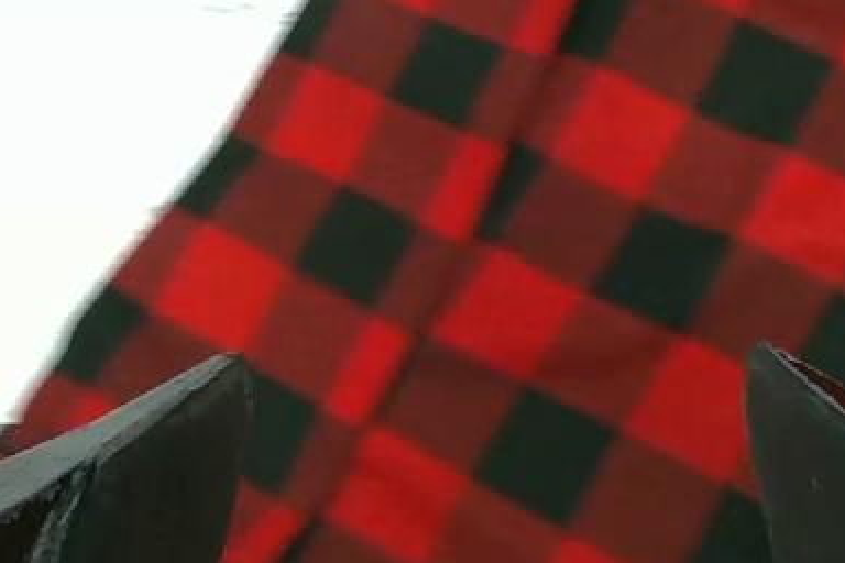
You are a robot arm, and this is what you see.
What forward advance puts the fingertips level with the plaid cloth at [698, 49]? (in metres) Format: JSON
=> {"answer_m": 0.194}
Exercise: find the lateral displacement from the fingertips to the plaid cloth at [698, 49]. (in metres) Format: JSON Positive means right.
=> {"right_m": 0.077}
